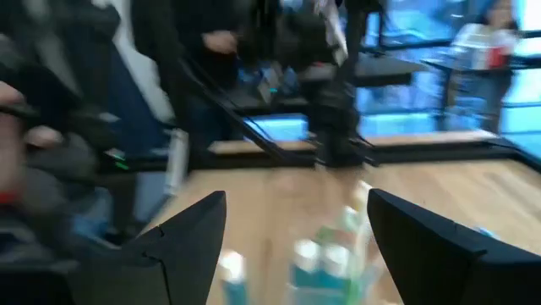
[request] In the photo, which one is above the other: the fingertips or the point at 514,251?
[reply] the fingertips
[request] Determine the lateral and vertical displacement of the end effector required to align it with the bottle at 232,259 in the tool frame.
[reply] left: 55 millimeters / down: 140 millimeters
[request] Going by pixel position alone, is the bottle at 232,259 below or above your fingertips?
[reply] below
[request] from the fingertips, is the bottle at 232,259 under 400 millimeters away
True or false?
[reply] true
